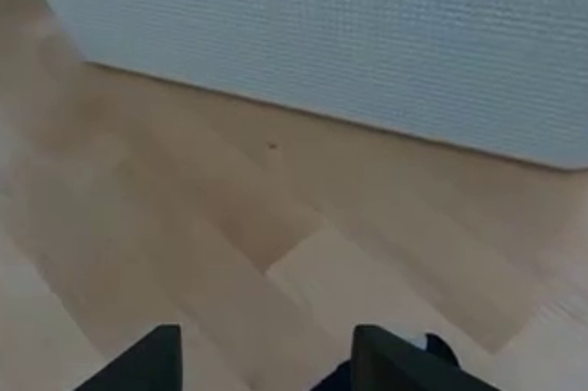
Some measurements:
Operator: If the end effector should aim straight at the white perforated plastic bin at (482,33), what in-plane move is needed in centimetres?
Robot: right by 10 centimeters, up by 5 centimeters
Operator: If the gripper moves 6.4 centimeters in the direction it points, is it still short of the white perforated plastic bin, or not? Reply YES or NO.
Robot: YES
